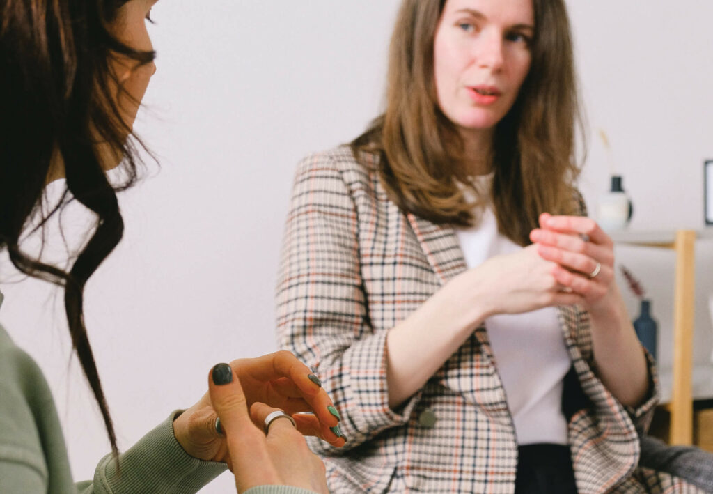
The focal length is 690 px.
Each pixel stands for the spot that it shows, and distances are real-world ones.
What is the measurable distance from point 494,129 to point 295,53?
0.52 metres

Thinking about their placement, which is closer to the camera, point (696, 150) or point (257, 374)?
point (257, 374)

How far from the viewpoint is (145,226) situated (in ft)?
4.42

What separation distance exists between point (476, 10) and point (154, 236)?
0.74 meters

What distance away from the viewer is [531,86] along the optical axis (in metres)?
1.17

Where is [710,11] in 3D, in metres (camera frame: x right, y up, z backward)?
(1.03, 0.69, -2.02)

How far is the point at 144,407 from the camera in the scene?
1.35 m

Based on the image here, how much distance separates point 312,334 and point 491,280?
0.81 ft

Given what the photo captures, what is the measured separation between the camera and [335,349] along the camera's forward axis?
90 cm

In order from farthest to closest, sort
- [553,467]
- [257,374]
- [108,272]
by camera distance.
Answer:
[108,272], [553,467], [257,374]

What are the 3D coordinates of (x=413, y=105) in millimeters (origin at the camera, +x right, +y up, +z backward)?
(89, 221, -1078)

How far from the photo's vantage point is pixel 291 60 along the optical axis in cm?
148

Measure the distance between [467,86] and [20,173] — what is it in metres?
0.76

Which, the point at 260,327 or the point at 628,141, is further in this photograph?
the point at 628,141

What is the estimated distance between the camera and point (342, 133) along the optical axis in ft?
5.14

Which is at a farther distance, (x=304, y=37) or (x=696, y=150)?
(x=696, y=150)

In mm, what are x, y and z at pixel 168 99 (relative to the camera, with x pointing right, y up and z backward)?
(-366, 285, -1342)

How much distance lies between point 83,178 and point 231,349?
1005 millimetres

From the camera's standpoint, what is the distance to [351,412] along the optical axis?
2.85 ft

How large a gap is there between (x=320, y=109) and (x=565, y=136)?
0.56m

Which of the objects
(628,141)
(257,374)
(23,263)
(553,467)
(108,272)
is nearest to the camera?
(23,263)

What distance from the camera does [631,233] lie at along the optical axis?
1.54 m

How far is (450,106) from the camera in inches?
42.3
